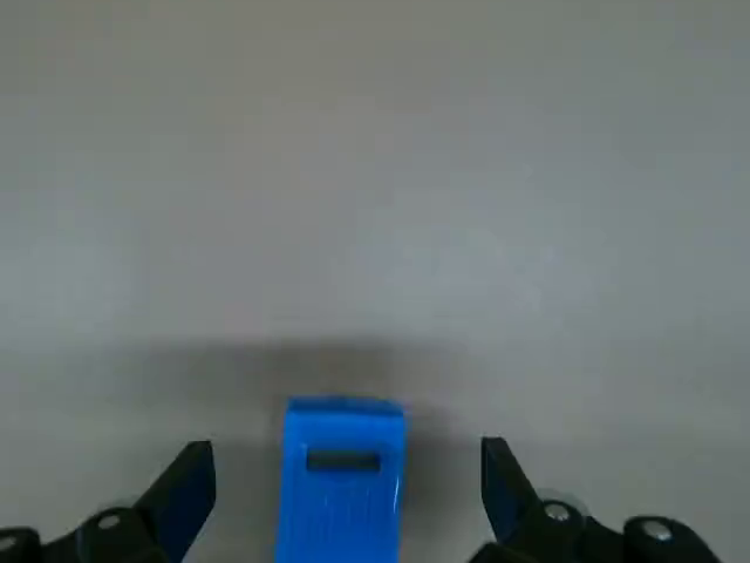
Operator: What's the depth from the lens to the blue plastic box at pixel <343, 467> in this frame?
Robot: 17.8 cm
